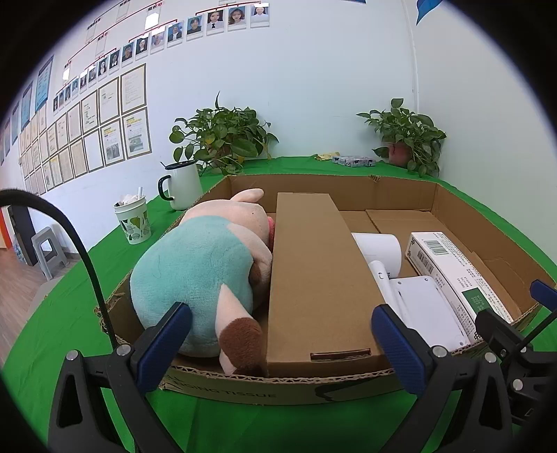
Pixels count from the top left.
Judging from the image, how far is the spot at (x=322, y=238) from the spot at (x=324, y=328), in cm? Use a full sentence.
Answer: The vector from the spot at (x=322, y=238) to the spot at (x=324, y=328) has a length of 9.7 centimetres.
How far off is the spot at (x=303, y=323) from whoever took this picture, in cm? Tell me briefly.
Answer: The depth of the spot at (x=303, y=323) is 11.4 centimetres.
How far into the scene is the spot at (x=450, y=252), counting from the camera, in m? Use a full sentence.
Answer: The distance between the lens and the spot at (x=450, y=252) is 0.195 metres.
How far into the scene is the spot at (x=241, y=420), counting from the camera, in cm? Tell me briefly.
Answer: The spot at (x=241, y=420) sits 11.7 centimetres from the camera.
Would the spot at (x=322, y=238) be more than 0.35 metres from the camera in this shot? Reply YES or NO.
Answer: NO
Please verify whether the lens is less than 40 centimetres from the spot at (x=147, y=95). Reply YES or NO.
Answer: NO
